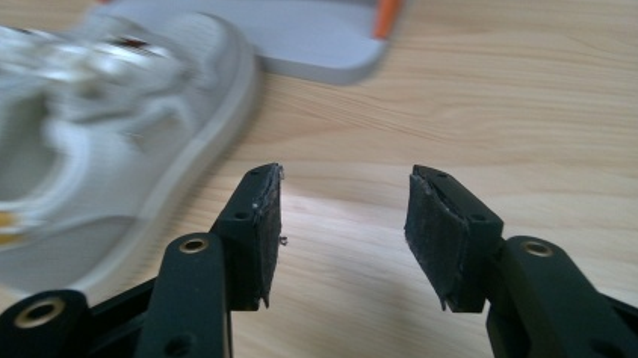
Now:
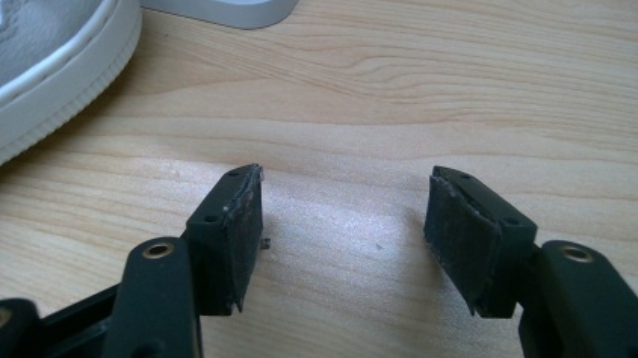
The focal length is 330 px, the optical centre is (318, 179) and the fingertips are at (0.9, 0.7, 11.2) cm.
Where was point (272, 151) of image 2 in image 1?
[371, 189]
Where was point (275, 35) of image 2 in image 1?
[367, 89]
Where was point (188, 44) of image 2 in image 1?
[299, 101]
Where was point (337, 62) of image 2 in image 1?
[421, 111]
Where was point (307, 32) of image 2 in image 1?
[393, 85]
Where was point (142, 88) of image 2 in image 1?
[265, 137]
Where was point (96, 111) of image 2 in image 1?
[228, 155]
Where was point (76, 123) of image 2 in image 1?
[217, 166]
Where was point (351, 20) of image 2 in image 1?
[431, 72]
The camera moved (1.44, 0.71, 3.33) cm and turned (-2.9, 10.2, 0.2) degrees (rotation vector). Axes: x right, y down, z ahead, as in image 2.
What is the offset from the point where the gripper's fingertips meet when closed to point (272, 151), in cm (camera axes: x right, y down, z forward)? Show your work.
In image 1: (371, 189)
Lens distortion: small
Corrected for the turn = (371, 189) rotated by (2.9, -10.2, -0.2) degrees = (312, 172)
Disparity in x = 312 − 272 = 40 px
Pixels from centre = 312 − 318 = -6 px
Depth = (focal length × move right − pixels from centre × move ahead) / disparity = (330 × 1.44 − (-6) × 3.33) / 40 = (475.2 − (-19.98)) / 40 = 495.18 / 40 = 12.4 cm
Right of the camera = (x − centre x) × depth / focal length = (272 − 318) × 12.4 / 330 = -1.7 cm
Down from the camera = (y − centre y) × depth / focal length = (151 − 179) × 12.4 / 330 = -1.1 cm
Offset = (right, down, depth) − fingertips = (-1.7, -1.1, 12.4) − (0.9, 0.7, 11.2) = (-2.6, -1.8, 1.2) cm
Between the fingers? no
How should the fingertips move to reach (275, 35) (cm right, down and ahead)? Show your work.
In image 1: (367, 89)
Lens distortion: small
Corrected for the turn = (367, 89) rotated by (2.9, -10.2, -0.2) degrees = (308, 72)
Disparity in y = 72 − 35 = 37 px
Pixels from centre = 72 − 179 = -107 px
Depth = (focal length × move down − pixels from centre × move ahead) / disparity = (330 × 0.71 − (-107) × 3.33) / 37 = (234.3 − (-356.31)) / 37 = 590.61 / 37 = 16.0 cm
Right of the camera = (x − centre x) × depth / focal length = (275 − 318) × 16.0 / 330 = -2.1 cm
Down from the camera = (y − centre y) × depth / focal length = (35 − 179) × 16.0 / 330 = -7.0 cm
Offset = (right, down, depth) − fingertips = (-2.1, -7.0, 16.0) − (0.9, 0.7, 11.2) = (-3.0, -7.7, 4.8) cm
Between the fingers? no
